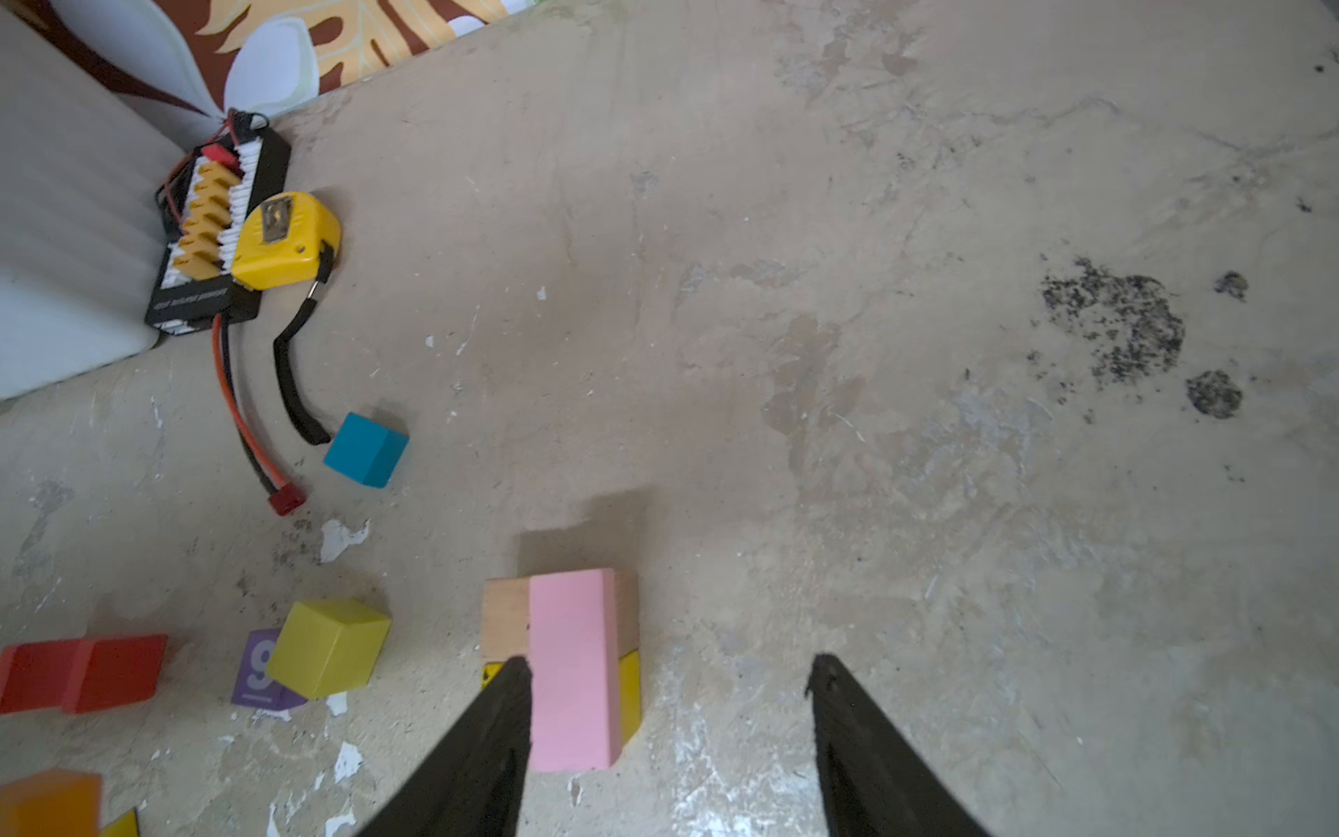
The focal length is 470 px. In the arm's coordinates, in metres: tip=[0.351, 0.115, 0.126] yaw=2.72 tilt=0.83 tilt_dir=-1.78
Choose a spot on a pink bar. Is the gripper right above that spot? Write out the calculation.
Pink bar: at (572, 667)
Going straight down, the gripper lands at: (722, 637)
Gap right in the picture ≈ -0.049 m
Gap up in the picture ≈ -0.006 m
Picture right, in the arm's axes = (cos(yaw), sin(yaw)) = (cos(2.72), sin(2.72)) = (-0.912, 0.409)
Picture up, in the arm's axes = (-sin(yaw), cos(yaw)) = (-0.409, -0.912)
Move = gap right * picture right + gap up * picture up = -0.049 * (-0.912, 0.409) + (-0.006) * (-0.409, -0.912) = (0.047, -0.015) m
Goal = tip + move = (0.351, 0.115) + (0.047, -0.015) = (0.398, 0.100) m
Length of the move = sqrt(0.047^2 + (-0.015)^2) = 0.049 m
Lined up (within 0.02 m)? 0.049 >= 0.02, so no
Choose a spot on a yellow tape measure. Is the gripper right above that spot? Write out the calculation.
Yellow tape measure: at (286, 239)
Going straight down, the gripper lands at: (722, 637)
Gap right in the picture ≈ -0.257 m
Gap up in the picture ≈ 0.210 m
Picture right, in the arm's axes = (cos(yaw), sin(yaw)) = (cos(2.72), sin(2.72)) = (-0.912, 0.409)
Picture up, in the arm's axes = (-sin(yaw), cos(yaw)) = (-0.409, -0.912)
Move = gap right * picture right + gap up * picture up = -0.257 * (-0.912, 0.409) + 0.210 * (-0.409, -0.912) = (0.148, -0.297) m
Goal = tip + move = (0.351, 0.115) + (0.148, -0.297) = (0.499, -0.182) m
Length of the move = sqrt(0.148^2 + (-0.297)^2) = 0.332 m
Lined up (within 0.02 m)? 0.332 >= 0.02, so no
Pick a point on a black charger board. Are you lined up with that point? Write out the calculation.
Black charger board: at (210, 239)
Going straight down, the gripper lands at: (722, 637)
Gap right in the picture ≈ -0.330 m
Gap up in the picture ≈ 0.226 m
Picture right, in the arm's axes = (cos(yaw), sin(yaw)) = (cos(2.72), sin(2.72)) = (-0.912, 0.409)
Picture up, in the arm's axes = (-sin(yaw), cos(yaw)) = (-0.409, -0.912)
Move = gap right * picture right + gap up * picture up = -0.330 * (-0.912, 0.409) + 0.226 * (-0.409, -0.912) = (0.209, -0.341) m
Goal = tip + move = (0.351, 0.115) + (0.209, -0.341) = (0.560, -0.226) m
Length of the move = sqrt(0.209^2 + (-0.341)^2) = 0.400 m
Lined up (within 0.02 m)? 0.400 >= 0.02, so no
